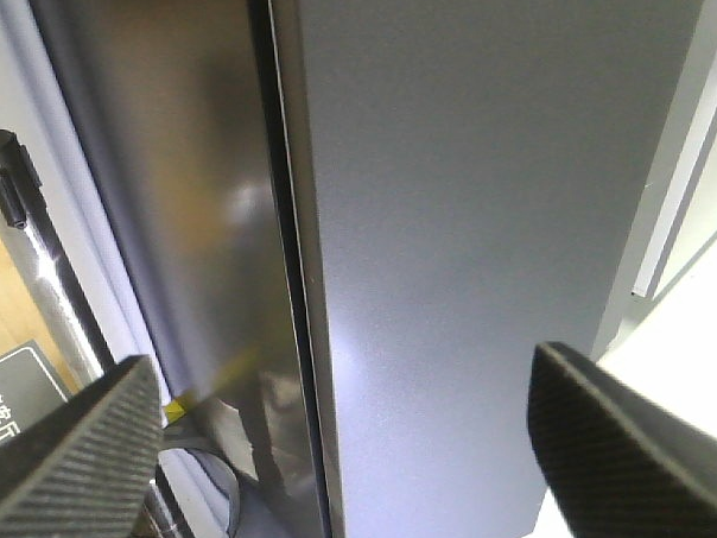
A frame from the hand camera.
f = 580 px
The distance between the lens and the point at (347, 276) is 55 cm.
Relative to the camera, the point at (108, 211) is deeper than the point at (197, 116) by 45 cm.
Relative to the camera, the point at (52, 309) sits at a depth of 81 cm.
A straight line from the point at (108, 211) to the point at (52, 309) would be 29 cm long.
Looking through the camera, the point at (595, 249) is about 67 cm away.
